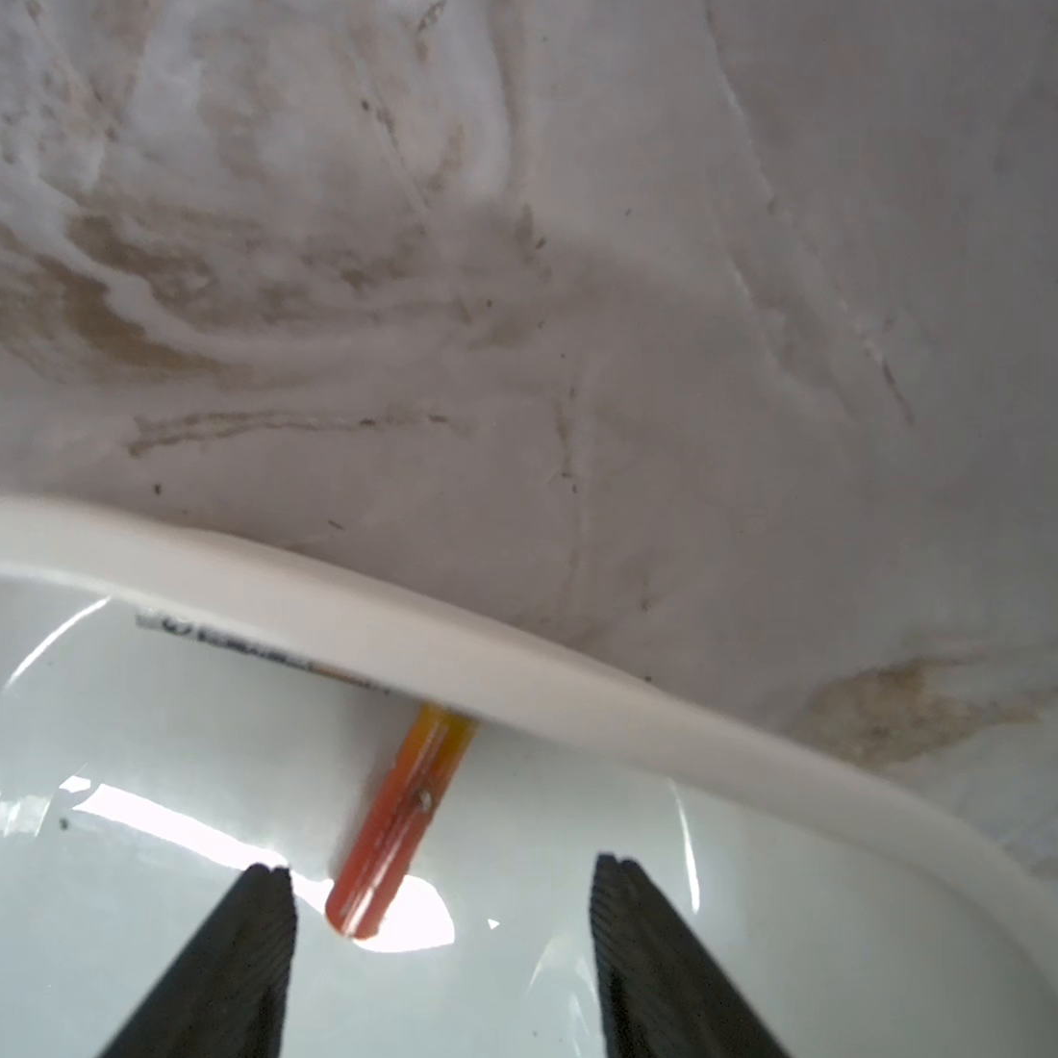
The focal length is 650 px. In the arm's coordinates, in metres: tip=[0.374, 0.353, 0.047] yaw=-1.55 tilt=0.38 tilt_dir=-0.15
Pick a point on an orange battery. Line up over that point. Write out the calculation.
Orange battery: at (442, 732)
Spot straight below the gripper: (441, 814)
Gap right in the image ≈ -0.001 m
Gap up in the image ≈ 0.015 m
Image right, in the arm's axes = (cos(yaw), sin(yaw)) = (cos(-1.55), sin(-1.55)) = (0.021, -1.000)
Image up, in the arm's axes = (-sin(yaw), cos(yaw)) = (1.000, 0.021)
Move = gap right × image right + gap up × image up = -0.001 × (0.021, -1.000) + 0.015 × (1.000, 0.021) = (0.015, 0.001) m
Goal = tip + move = (0.374, 0.353) + (0.015, 0.001) = (0.389, 0.354) m
Length of the move = √(0.015² + 0.001²) = 0.015 m
Lined up before the move (within 0.02 m)? 0.015 < 0.02, so yes
